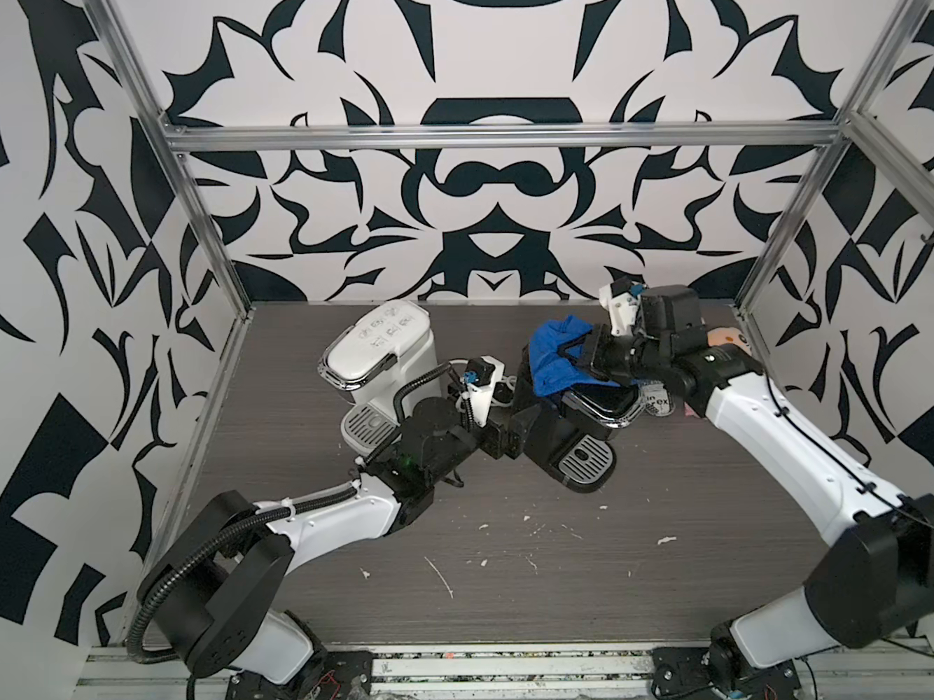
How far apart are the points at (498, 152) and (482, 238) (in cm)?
19.3
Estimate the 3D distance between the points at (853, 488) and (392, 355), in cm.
60.0
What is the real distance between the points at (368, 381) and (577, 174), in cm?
57.1
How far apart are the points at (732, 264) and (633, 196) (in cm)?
31.1
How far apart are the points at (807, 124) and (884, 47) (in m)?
0.139
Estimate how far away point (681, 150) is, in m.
0.985
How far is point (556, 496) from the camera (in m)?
0.928
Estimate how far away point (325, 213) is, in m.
1.077
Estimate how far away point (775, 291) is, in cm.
116.3
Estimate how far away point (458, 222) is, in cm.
110.3
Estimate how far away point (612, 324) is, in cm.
73.0
